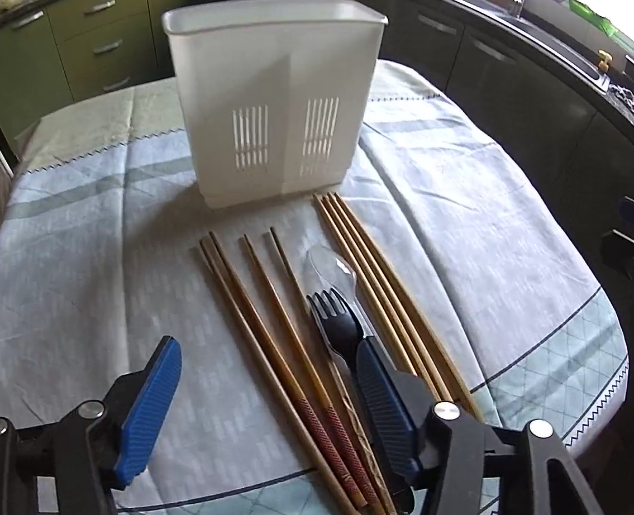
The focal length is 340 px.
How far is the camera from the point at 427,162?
0.36 metres

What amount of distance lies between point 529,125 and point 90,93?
182.2cm

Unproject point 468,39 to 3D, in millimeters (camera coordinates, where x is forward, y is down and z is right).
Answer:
(731, -579, 433)

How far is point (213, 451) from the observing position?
17.9 centimetres

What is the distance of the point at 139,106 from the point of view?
368 millimetres

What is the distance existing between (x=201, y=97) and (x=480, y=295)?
0.848ft

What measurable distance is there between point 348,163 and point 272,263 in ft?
0.38

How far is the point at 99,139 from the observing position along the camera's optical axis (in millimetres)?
324

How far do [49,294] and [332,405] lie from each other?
0.23 meters

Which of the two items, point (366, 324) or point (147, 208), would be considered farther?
point (147, 208)

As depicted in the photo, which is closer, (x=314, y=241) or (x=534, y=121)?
(x=314, y=241)

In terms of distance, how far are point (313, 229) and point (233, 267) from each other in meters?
0.07

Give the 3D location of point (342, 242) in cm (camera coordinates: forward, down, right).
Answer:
(27.5, -1.2, 2.0)

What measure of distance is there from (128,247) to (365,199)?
21.0cm

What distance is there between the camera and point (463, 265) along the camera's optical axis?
28.2cm

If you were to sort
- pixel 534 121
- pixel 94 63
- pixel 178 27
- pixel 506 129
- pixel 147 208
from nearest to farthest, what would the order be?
pixel 178 27, pixel 147 208, pixel 534 121, pixel 506 129, pixel 94 63

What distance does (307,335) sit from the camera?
23.0cm

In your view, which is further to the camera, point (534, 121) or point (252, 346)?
point (534, 121)

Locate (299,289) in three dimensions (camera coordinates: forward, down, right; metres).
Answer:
(0.247, 0.023, -0.013)

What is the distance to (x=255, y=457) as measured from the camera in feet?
0.59

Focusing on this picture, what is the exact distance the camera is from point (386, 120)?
1.288ft

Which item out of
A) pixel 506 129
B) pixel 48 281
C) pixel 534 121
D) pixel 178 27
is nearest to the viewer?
pixel 178 27

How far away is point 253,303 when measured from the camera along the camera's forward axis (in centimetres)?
23.9
